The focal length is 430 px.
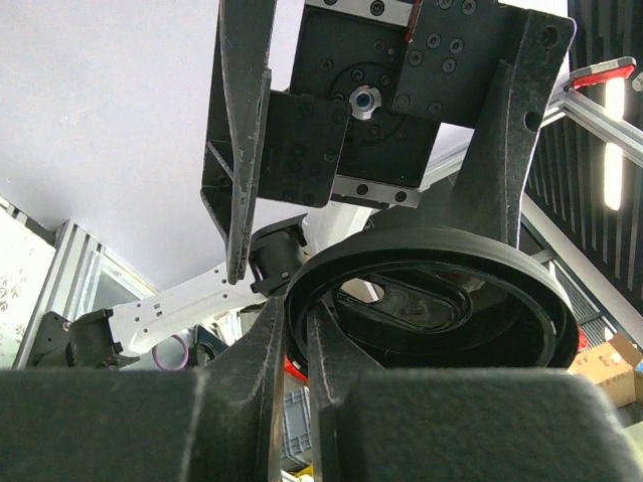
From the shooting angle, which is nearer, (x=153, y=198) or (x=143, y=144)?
(x=143, y=144)

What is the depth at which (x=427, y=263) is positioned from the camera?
0.114 m

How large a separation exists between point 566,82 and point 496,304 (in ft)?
2.847

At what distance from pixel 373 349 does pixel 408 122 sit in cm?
11.4

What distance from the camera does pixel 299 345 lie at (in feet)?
0.455

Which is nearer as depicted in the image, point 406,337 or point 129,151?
point 406,337

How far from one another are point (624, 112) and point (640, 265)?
1415mm

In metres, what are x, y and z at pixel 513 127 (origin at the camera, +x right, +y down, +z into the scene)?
(0.074, -0.044, 0.171)

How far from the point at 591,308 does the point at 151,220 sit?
172.89 inches

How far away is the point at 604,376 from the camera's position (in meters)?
3.320

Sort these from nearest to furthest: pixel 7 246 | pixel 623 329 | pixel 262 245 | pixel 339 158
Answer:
pixel 339 158 < pixel 262 245 < pixel 7 246 < pixel 623 329

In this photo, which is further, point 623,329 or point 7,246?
point 623,329

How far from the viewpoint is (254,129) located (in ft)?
0.489

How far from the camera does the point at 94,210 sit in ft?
2.620

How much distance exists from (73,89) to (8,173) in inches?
7.93

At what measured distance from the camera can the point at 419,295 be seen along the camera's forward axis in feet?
0.459

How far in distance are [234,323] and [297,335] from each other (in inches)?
43.69

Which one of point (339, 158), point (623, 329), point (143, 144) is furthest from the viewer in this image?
point (623, 329)

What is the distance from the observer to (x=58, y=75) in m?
0.636

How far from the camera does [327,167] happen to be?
203 mm

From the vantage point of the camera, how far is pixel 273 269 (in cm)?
52.9

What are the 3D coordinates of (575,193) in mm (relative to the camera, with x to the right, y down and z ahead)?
(2262, -422, 3936)

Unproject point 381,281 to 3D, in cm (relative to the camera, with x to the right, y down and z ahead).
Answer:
(1.8, 1.2, 13.5)
